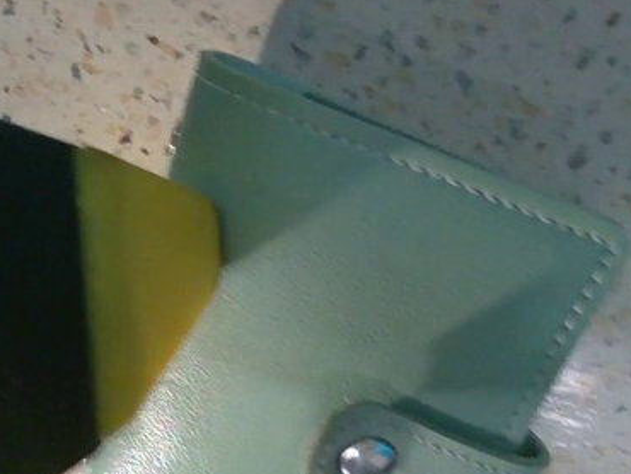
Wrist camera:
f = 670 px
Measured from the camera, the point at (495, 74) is 11 cm away.
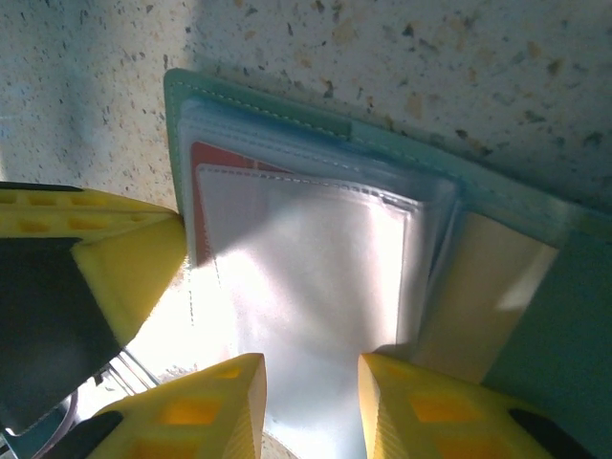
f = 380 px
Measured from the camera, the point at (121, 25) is 12 cm away.
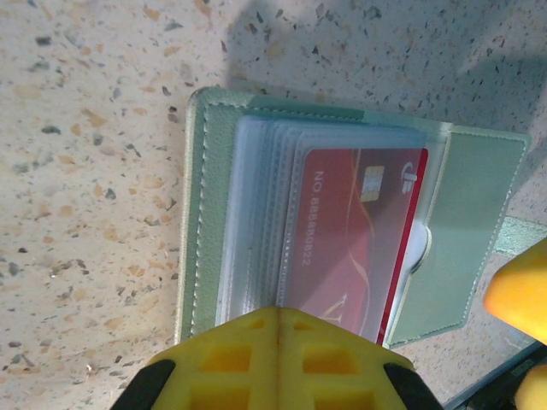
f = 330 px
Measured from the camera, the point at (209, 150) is 8 cm away.
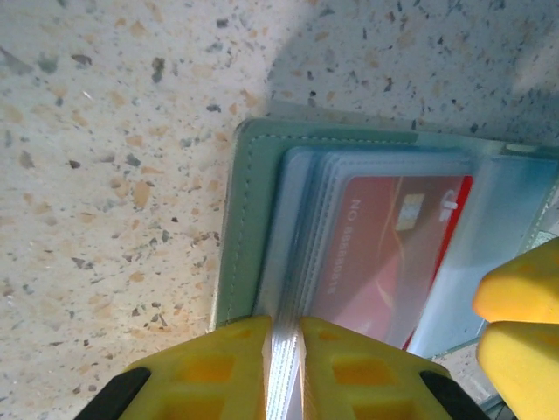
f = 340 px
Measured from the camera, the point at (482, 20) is 10 cm away.
